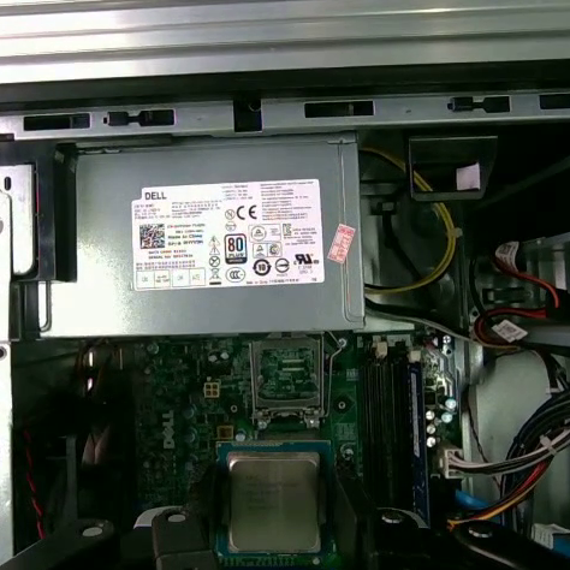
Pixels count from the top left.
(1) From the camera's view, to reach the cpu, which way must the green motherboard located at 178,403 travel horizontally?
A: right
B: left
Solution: A: right
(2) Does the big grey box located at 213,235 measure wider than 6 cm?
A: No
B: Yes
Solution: B: Yes
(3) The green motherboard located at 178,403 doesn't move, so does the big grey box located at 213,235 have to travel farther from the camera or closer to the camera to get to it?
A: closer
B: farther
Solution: B: farther
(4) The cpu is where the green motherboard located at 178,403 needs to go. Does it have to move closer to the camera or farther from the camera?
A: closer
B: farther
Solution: A: closer
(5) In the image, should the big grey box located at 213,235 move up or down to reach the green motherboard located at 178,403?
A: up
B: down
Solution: B: down
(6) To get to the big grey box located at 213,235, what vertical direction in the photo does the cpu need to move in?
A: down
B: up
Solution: B: up
